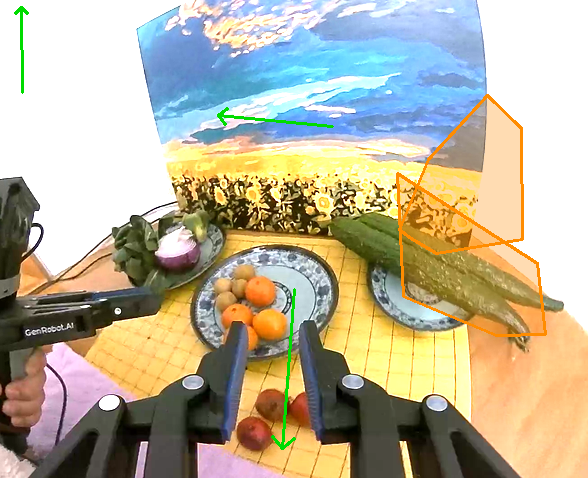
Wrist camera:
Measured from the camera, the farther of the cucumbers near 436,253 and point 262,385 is the cucumbers near 436,253.
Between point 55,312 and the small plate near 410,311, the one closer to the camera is point 55,312.
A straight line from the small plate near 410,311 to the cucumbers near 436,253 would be seven centimetres long.
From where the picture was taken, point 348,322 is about twenty-nine centimetres away.
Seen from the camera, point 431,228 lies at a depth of thirty-five centimetres.
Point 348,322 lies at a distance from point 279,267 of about twelve centimetres.
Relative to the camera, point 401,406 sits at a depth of seven centimetres.
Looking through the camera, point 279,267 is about thirty-seven centimetres away.
